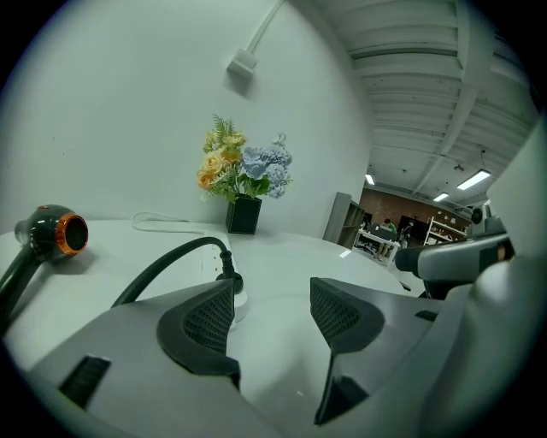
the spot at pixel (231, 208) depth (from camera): 394 millimetres
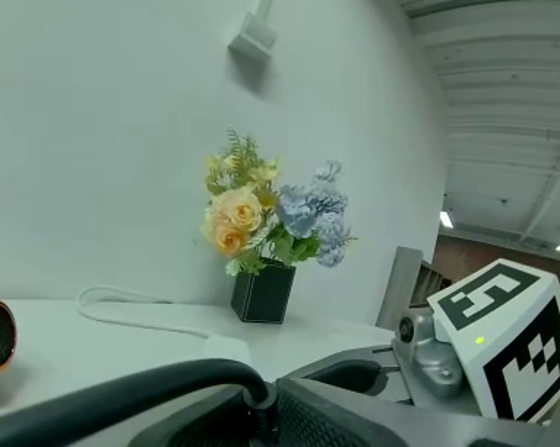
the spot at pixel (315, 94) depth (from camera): 619 millimetres
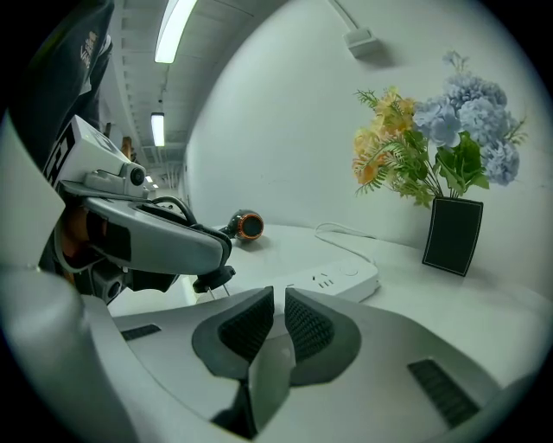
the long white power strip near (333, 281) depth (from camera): 130 millimetres
